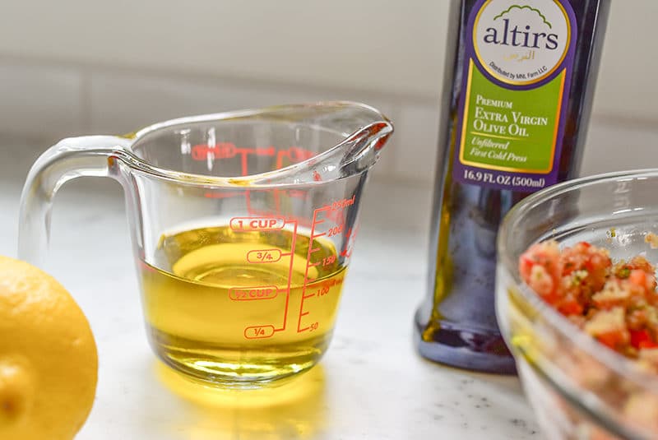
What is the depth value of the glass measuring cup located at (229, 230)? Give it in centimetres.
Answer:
The z-distance from the camera to the glass measuring cup located at (229, 230) is 51.0 cm.
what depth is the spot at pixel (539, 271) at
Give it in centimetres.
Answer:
The range from the camera to the spot at pixel (539, 271) is 42.8 cm.
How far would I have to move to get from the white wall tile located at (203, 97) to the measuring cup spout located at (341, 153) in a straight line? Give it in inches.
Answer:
Going straight from the white wall tile located at (203, 97) to the measuring cup spout located at (341, 153) covers 9.2 in.
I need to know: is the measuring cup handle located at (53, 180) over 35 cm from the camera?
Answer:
Yes
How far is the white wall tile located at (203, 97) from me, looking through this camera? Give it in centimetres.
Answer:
The white wall tile located at (203, 97) appears at a camera distance of 71.9 cm.
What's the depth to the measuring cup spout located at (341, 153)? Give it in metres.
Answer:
From where the picture was taken, the measuring cup spout located at (341, 153) is about 0.500 m away.
